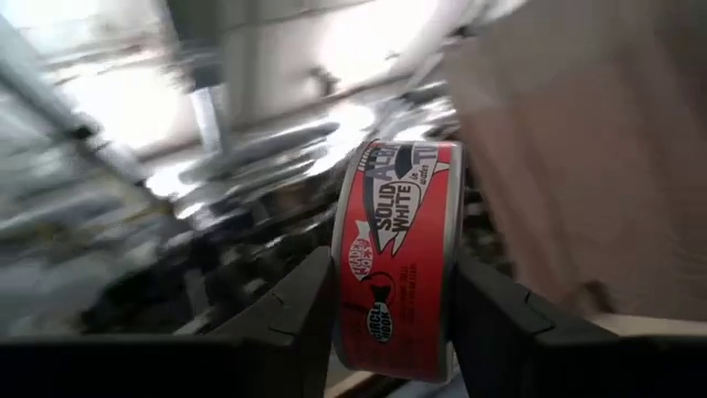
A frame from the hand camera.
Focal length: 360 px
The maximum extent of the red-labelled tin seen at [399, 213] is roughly 0.06 meters.
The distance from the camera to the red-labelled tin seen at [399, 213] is 0.09 meters.
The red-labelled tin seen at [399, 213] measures 0.03 meters across.
